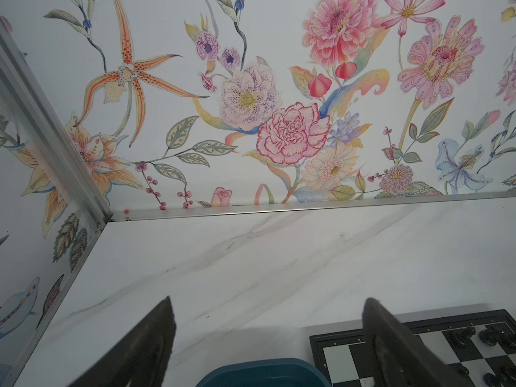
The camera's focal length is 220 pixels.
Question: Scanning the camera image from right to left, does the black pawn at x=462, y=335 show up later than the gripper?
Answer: no

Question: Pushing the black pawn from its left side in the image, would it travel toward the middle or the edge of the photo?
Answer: the edge

